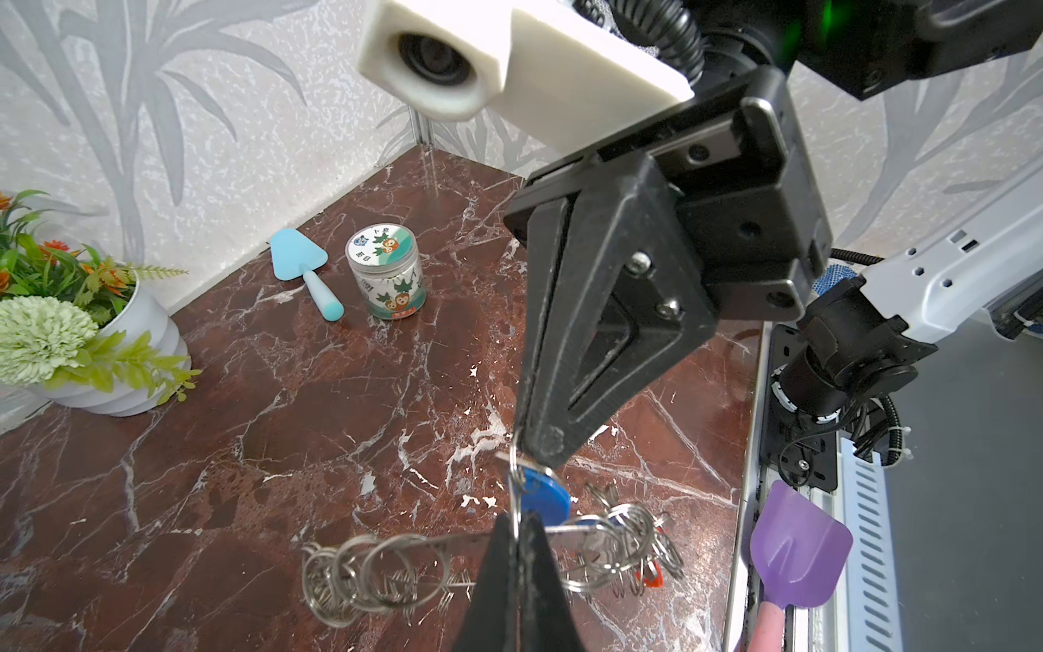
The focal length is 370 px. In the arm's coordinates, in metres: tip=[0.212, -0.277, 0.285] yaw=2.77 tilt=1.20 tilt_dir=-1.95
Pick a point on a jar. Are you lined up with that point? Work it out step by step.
Jar: at (382, 252)
Going straight down, the gripper lands at: (510, 634)
Gap right in the image ≈ -0.156 m
Gap up in the image ≈ 0.335 m
Image right, in the arm's axes = (cos(yaw), sin(yaw)) = (cos(2.77), sin(2.77)) = (-0.932, 0.363)
Image up, in the arm's axes = (-sin(yaw), cos(yaw)) = (-0.363, -0.932)
Move = gap right × image right + gap up × image up = -0.156 × (-0.932, 0.363) + 0.335 × (-0.363, -0.932) = (0.024, -0.369) m
New position = tip + move = (0.212, -0.277) + (0.024, -0.369) = (0.236, -0.646) m
Length of the move = √(0.024² + (-0.369)²) = 0.370 m
Lined up (within 0.02 m)? 0.370 ≥ 0.02, so no
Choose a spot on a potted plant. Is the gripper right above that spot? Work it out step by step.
Potted plant: at (92, 345)
Going straight down, the gripper lands at: (510, 634)
Gap right in the image ≈ -0.351 m
Gap up in the image ≈ 0.174 m
Image right, in the arm's axes = (cos(yaw), sin(yaw)) = (cos(2.77), sin(2.77)) = (-0.932, 0.363)
Image up, in the arm's axes = (-sin(yaw), cos(yaw)) = (-0.363, -0.932)
Move = gap right × image right + gap up × image up = -0.351 × (-0.932, 0.363) + 0.174 × (-0.363, -0.932) = (0.264, -0.290) m
New position = tip + move = (0.212, -0.277) + (0.264, -0.290) = (0.476, -0.567) m
Length of the move = √(0.264² + (-0.290)²) = 0.392 m
Lined up (within 0.02 m)? 0.392 ≥ 0.02, so no
